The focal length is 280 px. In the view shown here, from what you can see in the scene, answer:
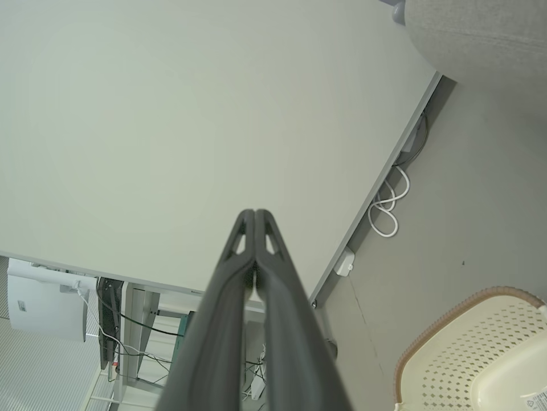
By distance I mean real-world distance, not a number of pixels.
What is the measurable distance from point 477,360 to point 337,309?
0.567m

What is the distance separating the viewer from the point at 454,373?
474mm

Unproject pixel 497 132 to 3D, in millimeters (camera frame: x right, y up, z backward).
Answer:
(451, 148, -570)

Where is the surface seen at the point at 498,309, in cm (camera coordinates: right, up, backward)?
(30.0, -13.8, -37.6)

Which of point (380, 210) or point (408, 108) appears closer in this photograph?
point (408, 108)

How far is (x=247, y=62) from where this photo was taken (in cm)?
61.8

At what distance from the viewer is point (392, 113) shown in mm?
710

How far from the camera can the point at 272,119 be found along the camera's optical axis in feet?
2.263

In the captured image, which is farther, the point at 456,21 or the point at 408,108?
the point at 408,108

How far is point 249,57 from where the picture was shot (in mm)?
614

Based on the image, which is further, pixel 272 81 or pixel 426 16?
pixel 272 81

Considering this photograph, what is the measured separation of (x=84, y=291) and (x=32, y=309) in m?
0.224

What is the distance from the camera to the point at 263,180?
77.7cm

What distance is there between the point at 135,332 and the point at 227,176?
86.0 cm

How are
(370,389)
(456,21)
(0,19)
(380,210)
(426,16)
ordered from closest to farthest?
1. (456,21)
2. (426,16)
3. (0,19)
4. (370,389)
5. (380,210)

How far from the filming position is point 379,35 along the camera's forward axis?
24.22 inches

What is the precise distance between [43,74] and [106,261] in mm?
566

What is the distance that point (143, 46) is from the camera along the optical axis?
57.8 cm

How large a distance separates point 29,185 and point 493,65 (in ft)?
3.259

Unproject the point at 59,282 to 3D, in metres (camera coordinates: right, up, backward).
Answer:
(-0.787, -0.285, -0.963)

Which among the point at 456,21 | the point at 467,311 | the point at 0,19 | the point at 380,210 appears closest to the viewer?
the point at 456,21

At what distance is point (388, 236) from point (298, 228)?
26.0 cm

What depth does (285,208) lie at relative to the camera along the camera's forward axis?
83.1 centimetres
